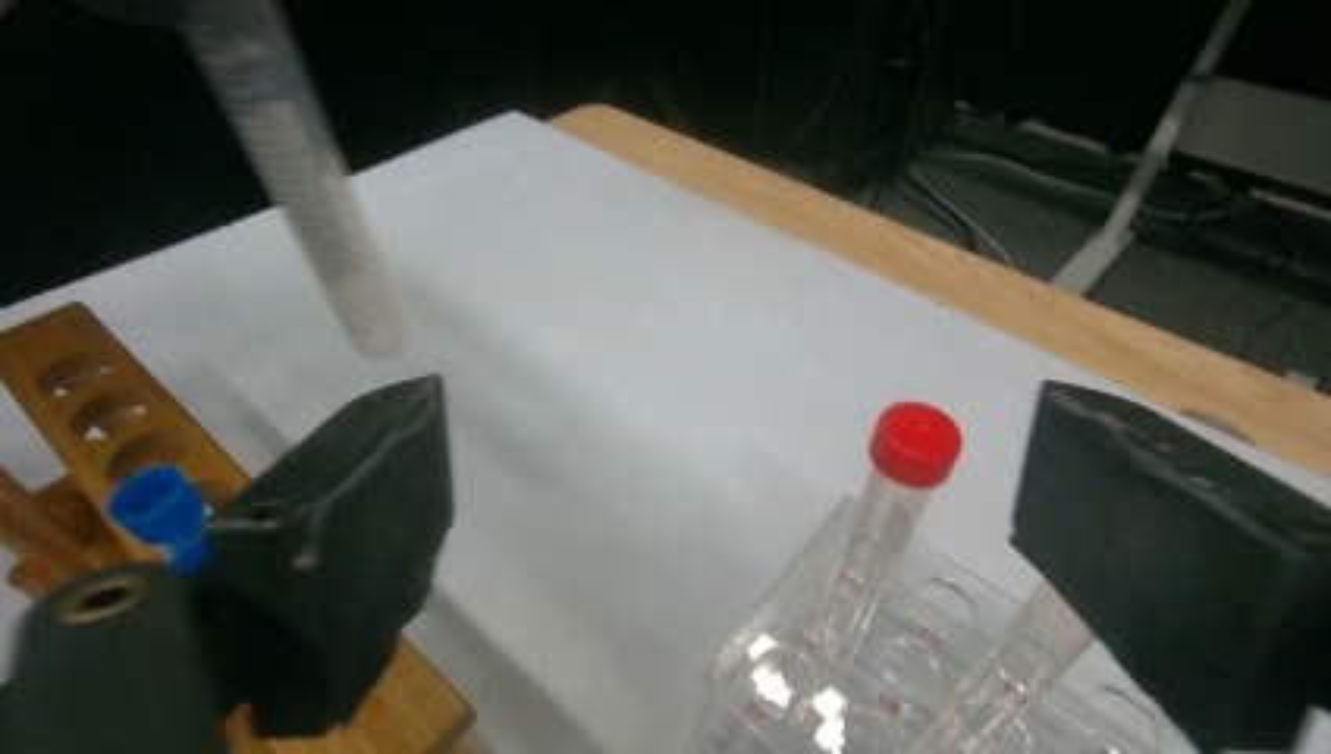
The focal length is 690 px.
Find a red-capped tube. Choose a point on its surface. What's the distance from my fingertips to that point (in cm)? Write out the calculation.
Where the fingertips would meet: pixel (718, 416), depth ≈ 11.2 cm
Red-capped tube: pixel (915, 463), depth ≈ 16.4 cm
Forward = object depth − fingertip depth = 16.4 − 11.2 = 5.2 cm
Right of the fingertips ≈ 5.2 cm
Down from the fingertips ≈ 1.5 cm
Straight-line distance = √(forward² + right² + down²) = √(5.2² + 5.2² + 1.5²) = 7.5 cm
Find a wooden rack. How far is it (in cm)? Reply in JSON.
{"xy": [76, 391], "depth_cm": 23.2}
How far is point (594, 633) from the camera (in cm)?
26.2
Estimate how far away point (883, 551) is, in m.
0.19
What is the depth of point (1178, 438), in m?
0.07
